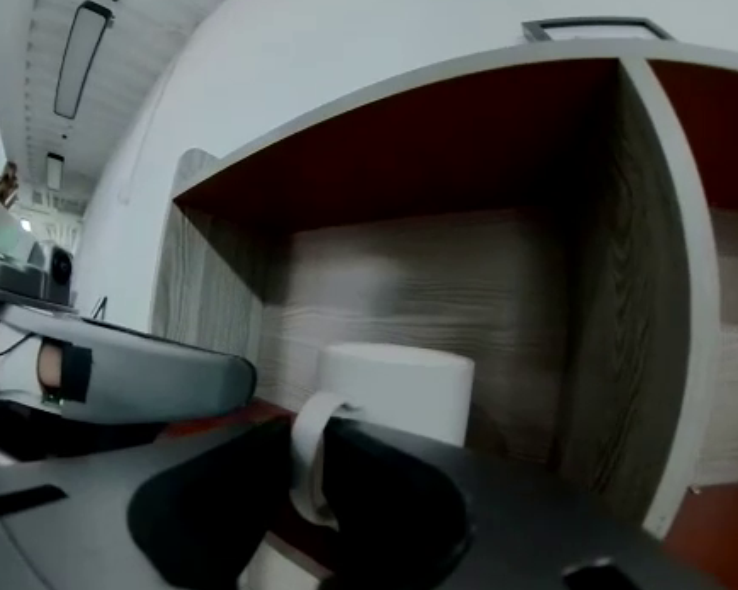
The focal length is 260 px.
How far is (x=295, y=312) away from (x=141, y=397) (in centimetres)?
21.1

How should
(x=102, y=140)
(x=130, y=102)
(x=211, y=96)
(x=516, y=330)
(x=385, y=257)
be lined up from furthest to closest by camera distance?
(x=102, y=140) → (x=130, y=102) → (x=211, y=96) → (x=385, y=257) → (x=516, y=330)

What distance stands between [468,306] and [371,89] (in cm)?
16.2

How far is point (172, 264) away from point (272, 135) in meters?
0.154

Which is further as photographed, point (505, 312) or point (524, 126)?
point (505, 312)

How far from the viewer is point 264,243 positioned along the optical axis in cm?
29.1

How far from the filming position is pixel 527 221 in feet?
0.619

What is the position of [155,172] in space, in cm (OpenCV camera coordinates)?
(-69.7, -42.5, 62.6)

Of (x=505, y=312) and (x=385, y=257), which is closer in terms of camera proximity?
(x=505, y=312)

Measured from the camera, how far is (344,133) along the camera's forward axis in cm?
11.9

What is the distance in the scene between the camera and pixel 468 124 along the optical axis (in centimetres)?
10.9

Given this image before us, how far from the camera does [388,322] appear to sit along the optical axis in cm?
22.8

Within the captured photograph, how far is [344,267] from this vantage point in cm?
25.4

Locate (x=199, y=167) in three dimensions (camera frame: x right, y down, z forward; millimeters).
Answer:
(-165, -132, 206)

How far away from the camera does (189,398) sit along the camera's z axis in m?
0.078

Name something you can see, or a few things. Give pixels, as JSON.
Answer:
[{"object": "cup", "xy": [400, 391]}]

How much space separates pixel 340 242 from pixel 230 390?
19.4 centimetres

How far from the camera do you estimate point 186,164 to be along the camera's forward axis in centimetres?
19.4
